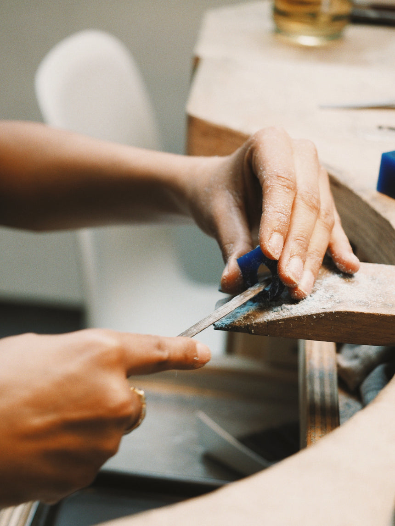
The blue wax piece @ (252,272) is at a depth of 423 mm.
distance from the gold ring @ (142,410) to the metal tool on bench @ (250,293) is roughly 91 mm
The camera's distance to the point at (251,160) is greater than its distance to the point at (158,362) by 129 mm.
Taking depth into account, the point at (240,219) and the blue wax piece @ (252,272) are 58 mm apart.
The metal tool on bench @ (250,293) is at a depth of 407 mm.
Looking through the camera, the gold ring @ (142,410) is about 358 mm away.
